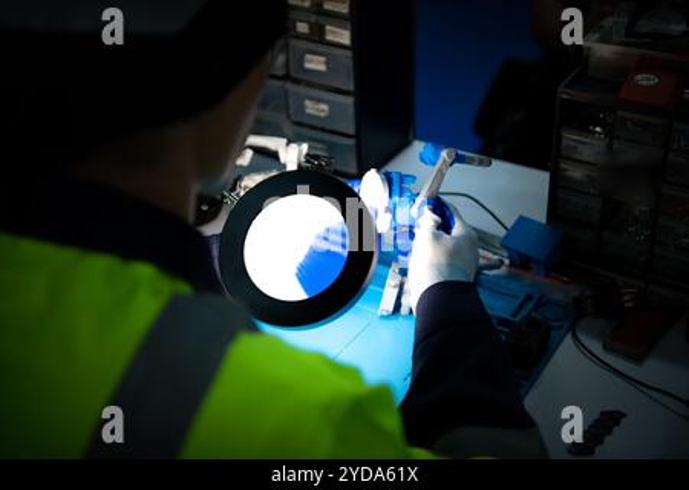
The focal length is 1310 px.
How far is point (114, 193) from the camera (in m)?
1.25
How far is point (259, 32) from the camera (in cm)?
132.2
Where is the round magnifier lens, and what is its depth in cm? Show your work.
Position in the image: (297, 248)
Opposite edges: (238, 300), (357, 195)
Apparent span = sqrt((357 - 238)^2 + (300 - 195)^2) = 159 px
True span: about 21.6 cm
Distance from the camera = focal length * true span / apparent span = 1310 * 21.6 / 159 = 178.0 cm
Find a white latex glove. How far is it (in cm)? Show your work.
Position in the image: (441, 253)
Opposite edges: (412, 307), (461, 216)
Apparent span = sqrt((461 - 412)^2 + (307 - 216)^2) = 103 px
True span: about 14.6 cm
Distance from the camera = focal length * true span / apparent span = 1310 * 14.6 / 103 = 185.7 cm
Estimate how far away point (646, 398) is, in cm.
184.2
